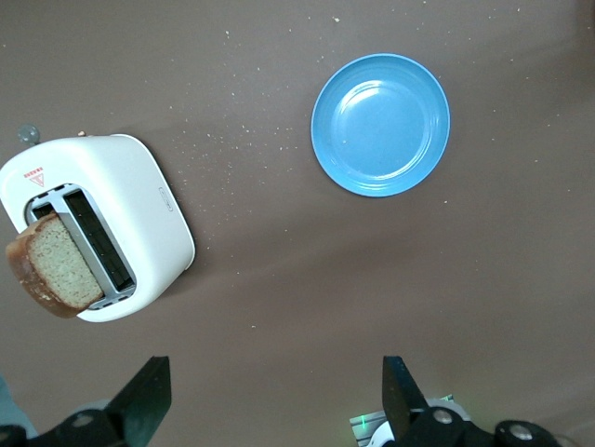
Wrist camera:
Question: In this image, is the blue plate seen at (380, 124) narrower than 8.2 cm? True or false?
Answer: false

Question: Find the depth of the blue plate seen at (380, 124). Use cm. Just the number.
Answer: 52.7

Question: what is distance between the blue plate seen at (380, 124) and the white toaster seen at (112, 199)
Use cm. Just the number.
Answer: 37.2

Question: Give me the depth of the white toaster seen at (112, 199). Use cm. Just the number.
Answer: 40.8

